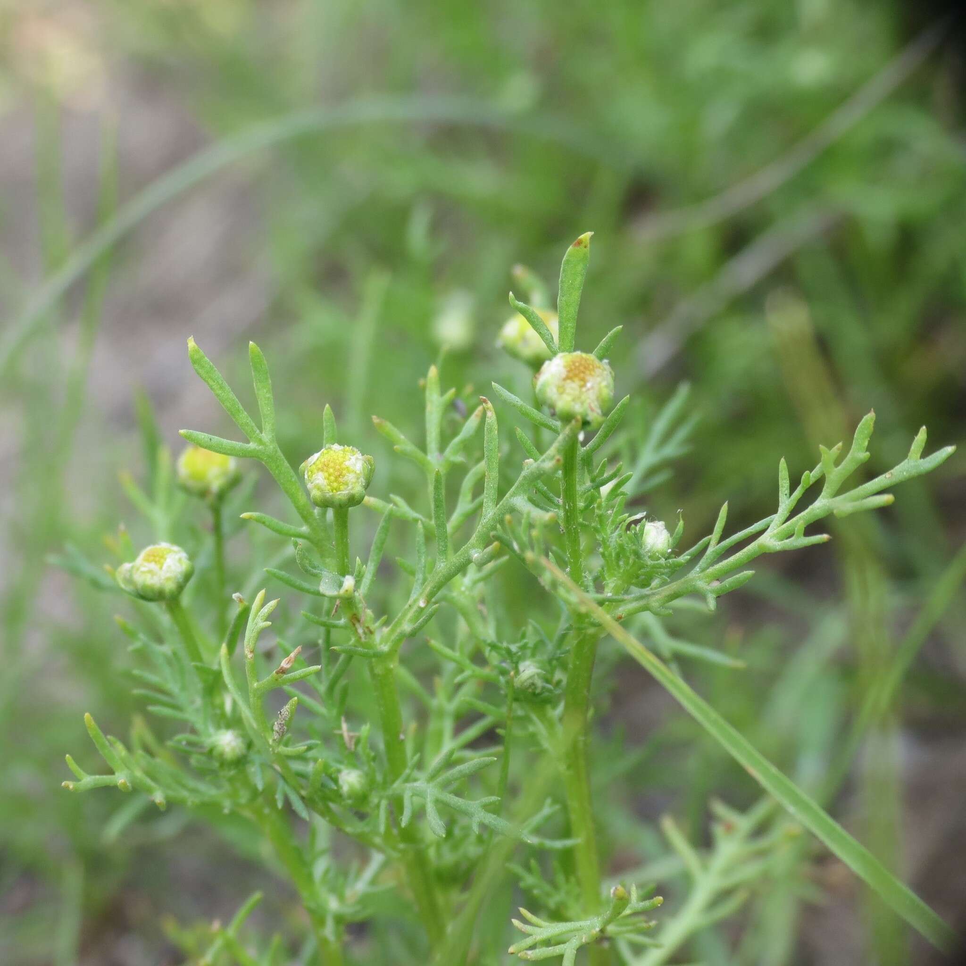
Guess how far the blurred grass blade at <774, 780> is from the lens. (Unit: metres) Roughly is fine.
=> 0.11 m
Report the depth difference of pixel <205, 548> with respect to pixel <631, 564>. (Unit: metres) Roughly is fine.
=> 0.03 m
Taking 0.2 m as the threshold, is the main stem at <394, 747> beyond it from the camera? Write 1 for yes and 0 for no.
=> 0
